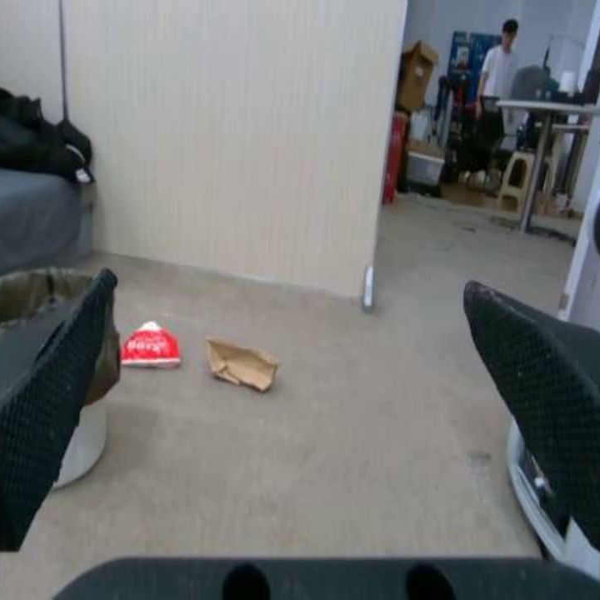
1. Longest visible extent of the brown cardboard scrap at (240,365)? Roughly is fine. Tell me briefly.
It's about 18 cm long.
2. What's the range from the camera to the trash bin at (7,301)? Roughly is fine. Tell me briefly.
Close to 79 cm.
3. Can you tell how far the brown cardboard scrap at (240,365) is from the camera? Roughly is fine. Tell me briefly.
108 cm or so.
